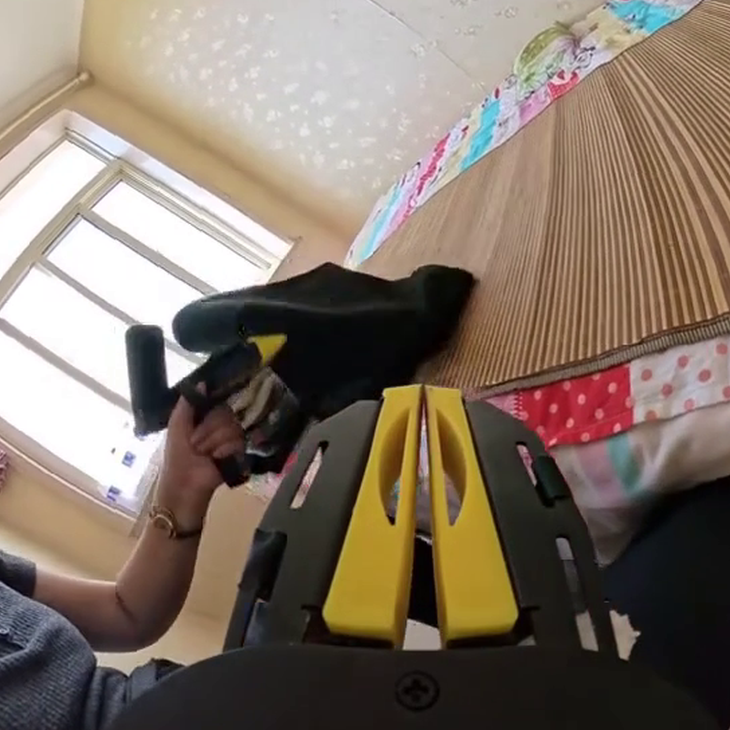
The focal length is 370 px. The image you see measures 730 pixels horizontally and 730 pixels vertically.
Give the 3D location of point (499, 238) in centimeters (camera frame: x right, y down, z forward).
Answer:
(19.2, -18.8, 51.1)

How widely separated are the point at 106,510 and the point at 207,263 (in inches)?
57.81

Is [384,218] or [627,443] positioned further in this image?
[384,218]

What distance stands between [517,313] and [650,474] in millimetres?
215

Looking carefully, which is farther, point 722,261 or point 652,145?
point 652,145

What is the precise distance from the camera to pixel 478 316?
1.410ft

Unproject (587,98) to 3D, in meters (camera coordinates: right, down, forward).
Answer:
(0.391, -0.514, 0.529)

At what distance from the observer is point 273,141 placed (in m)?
1.981

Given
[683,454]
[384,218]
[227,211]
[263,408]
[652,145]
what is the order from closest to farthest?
1. [683,454]
2. [652,145]
3. [263,408]
4. [384,218]
5. [227,211]

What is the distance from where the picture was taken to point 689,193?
0.771ft

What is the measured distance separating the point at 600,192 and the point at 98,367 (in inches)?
86.60

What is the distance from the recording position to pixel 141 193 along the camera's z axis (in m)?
2.147

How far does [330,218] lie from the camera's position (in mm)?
2299

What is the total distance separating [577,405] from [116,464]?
2.032m

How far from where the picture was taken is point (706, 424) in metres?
0.154

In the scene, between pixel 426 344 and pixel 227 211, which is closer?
pixel 426 344

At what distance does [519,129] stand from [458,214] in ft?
0.984

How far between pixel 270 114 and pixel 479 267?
195.3 cm

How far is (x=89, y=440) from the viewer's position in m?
1.623

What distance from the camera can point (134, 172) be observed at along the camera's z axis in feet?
6.935

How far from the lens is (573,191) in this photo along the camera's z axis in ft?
1.339

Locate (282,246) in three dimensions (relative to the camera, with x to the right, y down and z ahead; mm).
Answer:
(-511, -724, 2240)

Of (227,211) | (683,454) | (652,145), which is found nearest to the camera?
(683,454)
